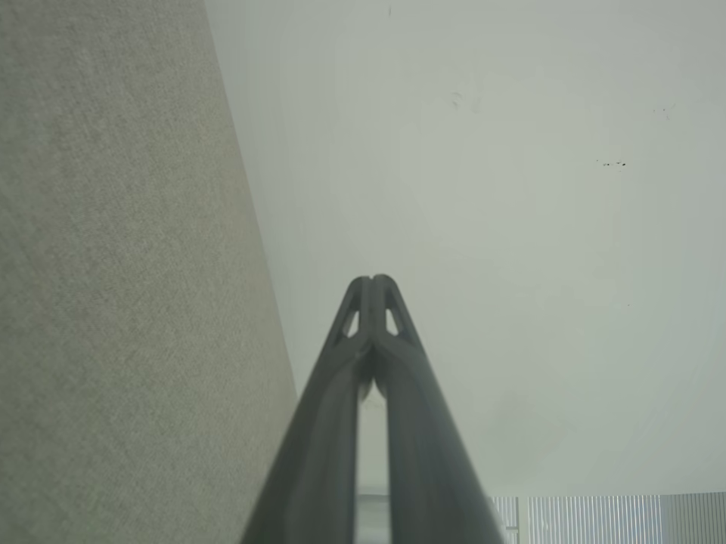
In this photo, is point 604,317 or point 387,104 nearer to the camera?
point 387,104

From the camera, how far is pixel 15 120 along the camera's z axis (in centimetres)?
14.2

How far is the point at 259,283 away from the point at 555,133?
0.47m

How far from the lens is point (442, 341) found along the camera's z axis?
31.64 inches

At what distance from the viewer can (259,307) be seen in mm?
401

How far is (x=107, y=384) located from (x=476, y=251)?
58.6cm

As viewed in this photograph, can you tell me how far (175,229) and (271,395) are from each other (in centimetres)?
25.0

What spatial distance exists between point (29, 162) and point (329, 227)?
0.50 metres

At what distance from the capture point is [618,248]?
0.64 metres

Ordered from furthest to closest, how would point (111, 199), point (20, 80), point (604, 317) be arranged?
point (604, 317) > point (111, 199) > point (20, 80)

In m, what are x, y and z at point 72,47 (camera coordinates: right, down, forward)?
(-0.130, -0.101, 0.166)

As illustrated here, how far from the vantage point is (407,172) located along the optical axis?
580 mm

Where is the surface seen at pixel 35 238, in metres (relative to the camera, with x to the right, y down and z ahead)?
(-0.129, -0.013, 0.151)

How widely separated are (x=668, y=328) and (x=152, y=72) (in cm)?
95.0

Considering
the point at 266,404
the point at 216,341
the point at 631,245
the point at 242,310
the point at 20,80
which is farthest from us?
the point at 631,245

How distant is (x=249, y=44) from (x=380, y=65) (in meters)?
0.17

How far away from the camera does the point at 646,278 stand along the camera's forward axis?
2.217 feet

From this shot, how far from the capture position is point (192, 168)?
273mm

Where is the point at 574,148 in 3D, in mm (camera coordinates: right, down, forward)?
(328, -192, 542)

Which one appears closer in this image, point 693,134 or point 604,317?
point 693,134

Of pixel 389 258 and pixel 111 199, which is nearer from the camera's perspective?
pixel 111 199

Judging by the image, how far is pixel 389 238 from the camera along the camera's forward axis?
65.4cm

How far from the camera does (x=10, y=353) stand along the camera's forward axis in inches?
5.57
